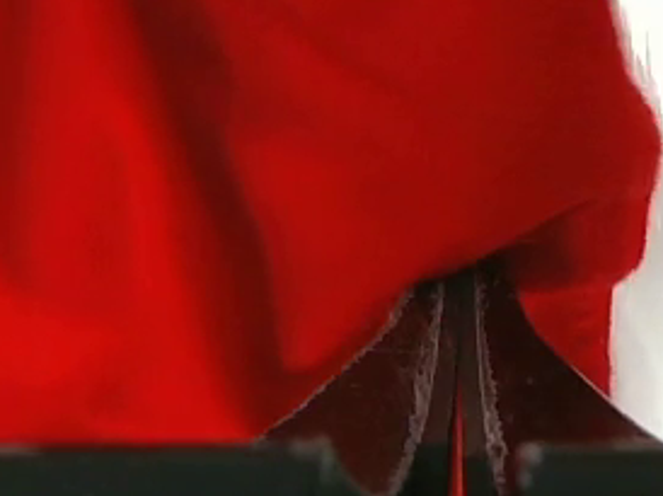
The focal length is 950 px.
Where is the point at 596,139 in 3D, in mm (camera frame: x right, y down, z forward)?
(40, -16, 139)

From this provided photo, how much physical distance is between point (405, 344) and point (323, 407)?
0.058 feet

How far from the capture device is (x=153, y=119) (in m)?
0.146

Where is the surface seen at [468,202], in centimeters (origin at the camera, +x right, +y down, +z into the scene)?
(2.1, -0.7, 14.2)

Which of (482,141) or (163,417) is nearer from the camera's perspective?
(482,141)

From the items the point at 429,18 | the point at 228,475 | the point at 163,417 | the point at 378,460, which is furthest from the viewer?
the point at 163,417

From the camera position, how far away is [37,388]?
0.168 m

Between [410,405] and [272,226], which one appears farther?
[272,226]

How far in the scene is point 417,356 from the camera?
4.00 inches

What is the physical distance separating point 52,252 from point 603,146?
0.087 metres

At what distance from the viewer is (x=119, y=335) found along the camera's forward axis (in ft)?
0.519

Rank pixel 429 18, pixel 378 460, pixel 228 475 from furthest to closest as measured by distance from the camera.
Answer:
pixel 429 18, pixel 378 460, pixel 228 475

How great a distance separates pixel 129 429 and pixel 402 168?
65mm

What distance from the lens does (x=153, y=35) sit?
0.468 ft

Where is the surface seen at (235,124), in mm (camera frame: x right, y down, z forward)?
(-14, -19, 145)

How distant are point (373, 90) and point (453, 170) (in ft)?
0.055

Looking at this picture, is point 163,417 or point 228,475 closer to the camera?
point 228,475

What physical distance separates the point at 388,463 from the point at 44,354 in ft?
0.339

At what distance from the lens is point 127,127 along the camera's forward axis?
14.6 centimetres

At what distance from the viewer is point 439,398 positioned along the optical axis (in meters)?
0.092

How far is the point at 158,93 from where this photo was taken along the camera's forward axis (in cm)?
14.5

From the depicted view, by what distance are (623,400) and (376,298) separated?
0.047 meters

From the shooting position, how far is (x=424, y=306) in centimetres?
11.9
